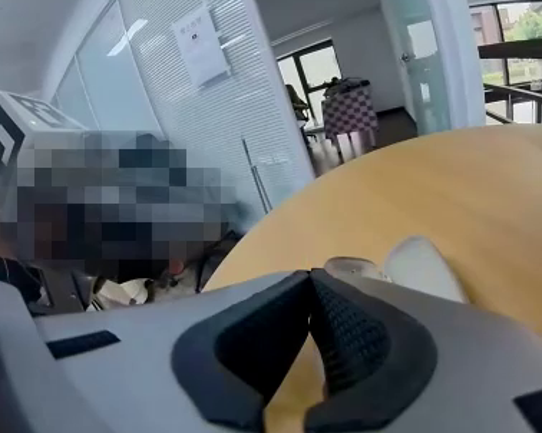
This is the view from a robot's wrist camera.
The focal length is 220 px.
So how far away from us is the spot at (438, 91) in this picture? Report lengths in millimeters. Estimated at 837 mm.
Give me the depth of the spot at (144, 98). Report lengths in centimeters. The camera is 152.0 cm from the spot at (144, 98).
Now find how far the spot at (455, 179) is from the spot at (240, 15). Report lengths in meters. They're about 1.311 m apart.
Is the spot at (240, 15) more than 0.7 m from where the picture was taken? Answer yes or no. yes
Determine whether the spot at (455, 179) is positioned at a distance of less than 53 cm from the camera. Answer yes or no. yes
